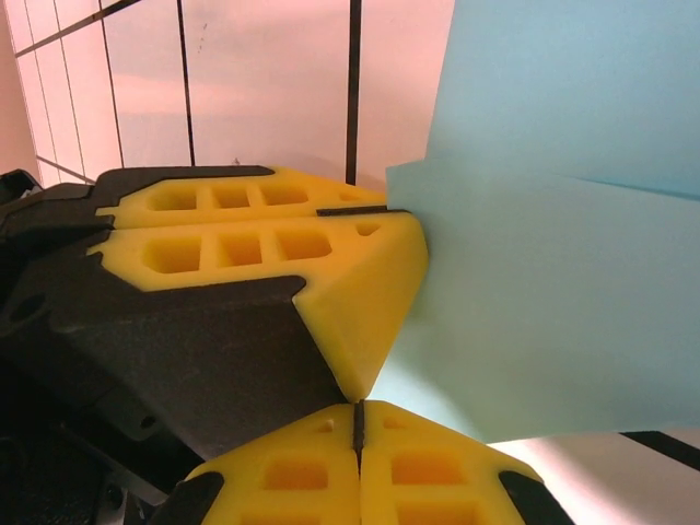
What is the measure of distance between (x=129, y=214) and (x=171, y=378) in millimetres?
36

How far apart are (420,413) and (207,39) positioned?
148 millimetres

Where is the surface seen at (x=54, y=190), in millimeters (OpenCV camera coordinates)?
(-65, -17, 94)

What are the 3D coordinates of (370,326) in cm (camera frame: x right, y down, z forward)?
(0.4, 1.2, 8.6)

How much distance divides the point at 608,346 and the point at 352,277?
0.158ft

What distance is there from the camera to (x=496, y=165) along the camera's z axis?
0.09m

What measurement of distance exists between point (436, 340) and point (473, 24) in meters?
0.07

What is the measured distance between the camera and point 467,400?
4.10 inches

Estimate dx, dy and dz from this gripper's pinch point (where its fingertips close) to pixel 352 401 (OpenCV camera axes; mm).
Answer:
(-1, -6, -3)

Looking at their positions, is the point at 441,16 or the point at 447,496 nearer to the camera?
the point at 447,496

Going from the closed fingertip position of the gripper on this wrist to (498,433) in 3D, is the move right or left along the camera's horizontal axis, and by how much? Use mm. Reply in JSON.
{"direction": "right", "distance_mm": 32}

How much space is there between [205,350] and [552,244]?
0.215 ft

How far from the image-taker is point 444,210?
0.10 m

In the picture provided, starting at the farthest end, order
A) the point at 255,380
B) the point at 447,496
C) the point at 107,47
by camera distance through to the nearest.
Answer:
1. the point at 107,47
2. the point at 255,380
3. the point at 447,496

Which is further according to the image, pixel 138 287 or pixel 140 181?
pixel 140 181

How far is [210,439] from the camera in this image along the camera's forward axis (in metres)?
0.08

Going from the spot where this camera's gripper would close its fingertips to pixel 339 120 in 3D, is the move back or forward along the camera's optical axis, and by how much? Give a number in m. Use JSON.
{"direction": "forward", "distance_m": 0.023}

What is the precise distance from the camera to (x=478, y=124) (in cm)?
8.7

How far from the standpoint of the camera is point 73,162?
352 mm

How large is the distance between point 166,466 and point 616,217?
108 mm

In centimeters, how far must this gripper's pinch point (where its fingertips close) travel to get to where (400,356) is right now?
2.9

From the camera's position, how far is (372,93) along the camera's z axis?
0.346 feet

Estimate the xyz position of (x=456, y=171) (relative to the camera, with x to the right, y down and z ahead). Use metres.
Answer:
(0.023, -0.021, 0.093)

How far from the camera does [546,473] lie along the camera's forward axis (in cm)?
9.2

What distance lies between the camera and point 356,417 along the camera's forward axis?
8.1 cm

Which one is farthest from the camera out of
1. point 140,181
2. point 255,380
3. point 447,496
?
point 140,181
